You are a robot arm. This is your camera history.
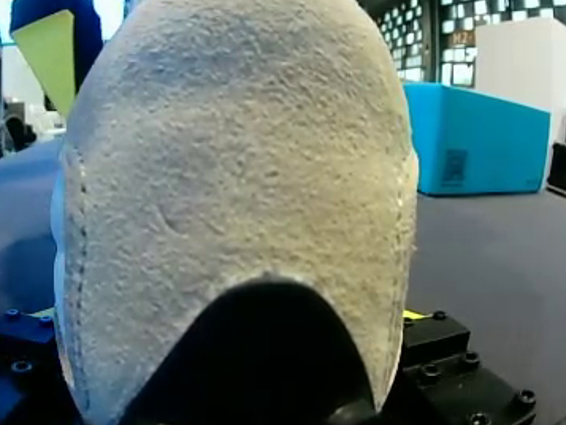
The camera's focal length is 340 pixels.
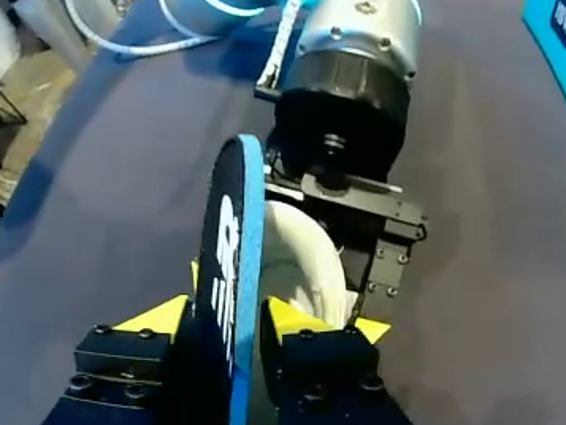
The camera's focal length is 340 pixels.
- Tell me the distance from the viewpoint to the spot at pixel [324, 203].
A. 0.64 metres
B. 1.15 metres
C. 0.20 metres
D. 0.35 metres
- C. 0.20 metres
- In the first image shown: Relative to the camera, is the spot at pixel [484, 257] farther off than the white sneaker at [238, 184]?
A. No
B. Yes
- B. Yes
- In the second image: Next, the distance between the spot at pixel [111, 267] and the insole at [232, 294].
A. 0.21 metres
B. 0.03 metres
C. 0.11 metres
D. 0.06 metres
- A. 0.21 metres
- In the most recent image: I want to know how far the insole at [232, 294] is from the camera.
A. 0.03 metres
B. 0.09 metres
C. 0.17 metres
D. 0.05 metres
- B. 0.09 metres
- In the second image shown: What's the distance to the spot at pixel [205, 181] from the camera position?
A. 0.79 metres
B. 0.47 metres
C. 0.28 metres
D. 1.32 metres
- C. 0.28 metres
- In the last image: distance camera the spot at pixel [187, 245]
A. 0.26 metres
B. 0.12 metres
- A. 0.26 metres
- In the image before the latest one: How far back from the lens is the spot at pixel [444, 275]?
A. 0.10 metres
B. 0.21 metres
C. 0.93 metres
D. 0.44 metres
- B. 0.21 metres
